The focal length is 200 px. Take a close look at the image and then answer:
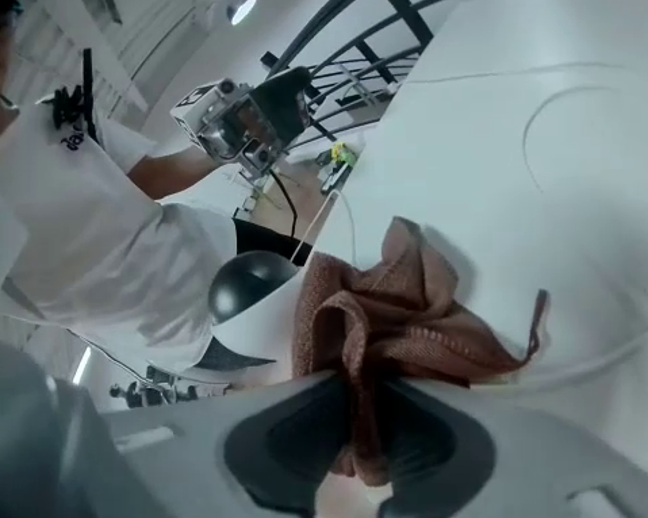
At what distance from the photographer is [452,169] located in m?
0.147

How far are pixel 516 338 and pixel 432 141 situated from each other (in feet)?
0.629

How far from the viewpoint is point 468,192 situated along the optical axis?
5.11 inches

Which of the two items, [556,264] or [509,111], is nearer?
[556,264]

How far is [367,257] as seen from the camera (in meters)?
0.197

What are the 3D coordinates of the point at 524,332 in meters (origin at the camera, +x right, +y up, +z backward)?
(0.112, -0.042, -0.078)

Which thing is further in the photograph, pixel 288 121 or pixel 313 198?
pixel 313 198

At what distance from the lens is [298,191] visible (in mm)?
2400

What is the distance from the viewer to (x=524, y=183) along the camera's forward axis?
95mm

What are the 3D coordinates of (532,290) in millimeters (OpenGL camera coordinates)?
(119, -17, -80)

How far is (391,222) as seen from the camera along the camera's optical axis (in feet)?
0.588

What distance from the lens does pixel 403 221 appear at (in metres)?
0.170

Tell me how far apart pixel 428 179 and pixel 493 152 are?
2.41 inches

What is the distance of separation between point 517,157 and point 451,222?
7.4 centimetres

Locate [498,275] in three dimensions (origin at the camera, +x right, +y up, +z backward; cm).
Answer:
(10.8, -0.9, -9.9)

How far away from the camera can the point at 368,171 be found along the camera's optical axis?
234 millimetres

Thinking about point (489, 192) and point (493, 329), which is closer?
point (493, 329)

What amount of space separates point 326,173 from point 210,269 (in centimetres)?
178.9

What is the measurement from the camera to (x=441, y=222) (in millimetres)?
143

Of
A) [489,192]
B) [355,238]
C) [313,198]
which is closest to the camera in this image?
[489,192]

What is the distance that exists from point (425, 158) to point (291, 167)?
9.989 ft

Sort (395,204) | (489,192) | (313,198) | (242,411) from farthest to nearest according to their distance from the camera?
(313,198), (395,204), (489,192), (242,411)
